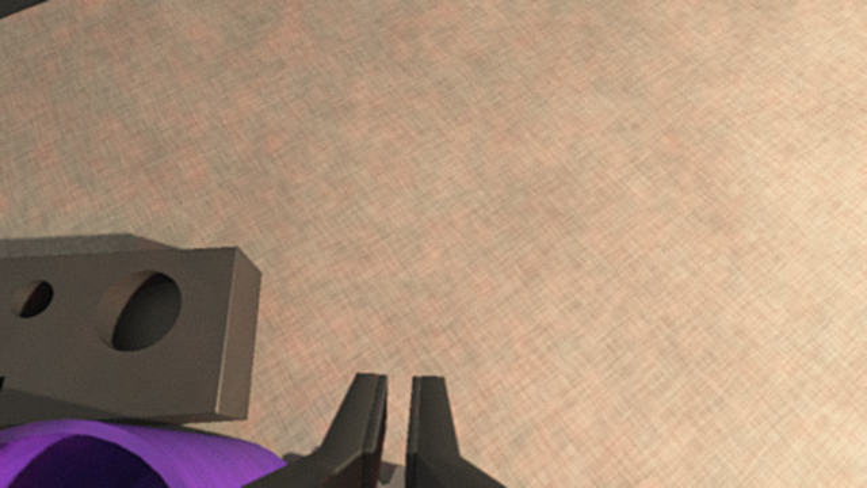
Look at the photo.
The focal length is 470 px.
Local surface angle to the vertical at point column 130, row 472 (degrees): 0 deg
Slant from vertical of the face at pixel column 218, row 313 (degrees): 90 deg
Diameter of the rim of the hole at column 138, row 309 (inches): 1.3 in
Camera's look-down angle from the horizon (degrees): 65 deg
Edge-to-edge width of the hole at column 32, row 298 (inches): 0.6 in
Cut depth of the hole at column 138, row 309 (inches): 0.6 in
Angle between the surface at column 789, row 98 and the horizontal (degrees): 0 deg
